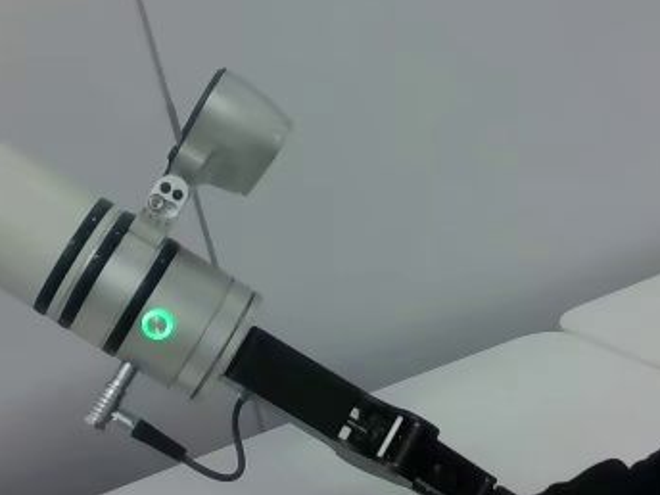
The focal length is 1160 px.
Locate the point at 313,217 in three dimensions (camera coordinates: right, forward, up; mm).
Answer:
(-11, 811, 21)

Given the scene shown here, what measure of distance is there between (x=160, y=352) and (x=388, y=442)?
0.10m

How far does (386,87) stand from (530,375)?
8.63 inches

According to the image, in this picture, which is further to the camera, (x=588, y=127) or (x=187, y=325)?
(x=588, y=127)

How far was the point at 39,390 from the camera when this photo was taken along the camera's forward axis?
2.532 feet

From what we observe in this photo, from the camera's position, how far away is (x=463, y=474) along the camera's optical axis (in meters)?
0.50

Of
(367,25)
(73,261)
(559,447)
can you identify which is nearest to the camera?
(73,261)

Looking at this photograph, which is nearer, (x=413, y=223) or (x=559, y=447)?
(x=559, y=447)

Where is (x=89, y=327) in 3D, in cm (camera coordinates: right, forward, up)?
(-9.7, 46.6, -3.2)

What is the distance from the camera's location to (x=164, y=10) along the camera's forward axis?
746mm

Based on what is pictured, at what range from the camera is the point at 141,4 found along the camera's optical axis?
741 mm

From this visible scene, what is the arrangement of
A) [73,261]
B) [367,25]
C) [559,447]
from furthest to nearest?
[367,25]
[559,447]
[73,261]

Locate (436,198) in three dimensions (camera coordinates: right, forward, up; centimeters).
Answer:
(7.6, 83.7, 3.5)

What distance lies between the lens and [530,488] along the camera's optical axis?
2.015ft

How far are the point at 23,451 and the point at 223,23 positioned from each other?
12.41 inches

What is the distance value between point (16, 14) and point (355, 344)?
0.33 meters

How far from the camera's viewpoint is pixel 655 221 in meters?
0.90

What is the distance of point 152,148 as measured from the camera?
2.507ft

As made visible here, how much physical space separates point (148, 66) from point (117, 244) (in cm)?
31.0

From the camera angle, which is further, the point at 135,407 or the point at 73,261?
the point at 135,407

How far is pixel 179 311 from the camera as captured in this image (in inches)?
18.46

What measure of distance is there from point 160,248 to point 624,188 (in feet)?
1.66

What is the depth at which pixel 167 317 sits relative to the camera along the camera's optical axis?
467mm
